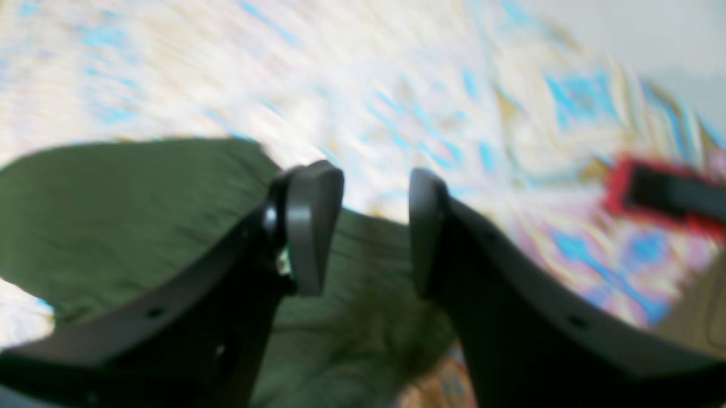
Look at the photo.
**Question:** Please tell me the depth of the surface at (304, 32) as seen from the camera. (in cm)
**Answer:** Looks like 20.9 cm.

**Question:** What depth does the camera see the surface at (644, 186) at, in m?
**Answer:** Somewhere near 0.150 m.

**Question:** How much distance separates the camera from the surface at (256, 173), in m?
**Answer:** That's 0.226 m.

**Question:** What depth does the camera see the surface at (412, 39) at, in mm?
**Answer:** It's 185 mm away.

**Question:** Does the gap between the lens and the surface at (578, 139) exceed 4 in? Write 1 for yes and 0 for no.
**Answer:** 1

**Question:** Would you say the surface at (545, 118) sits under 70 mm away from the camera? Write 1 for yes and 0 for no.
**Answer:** 0

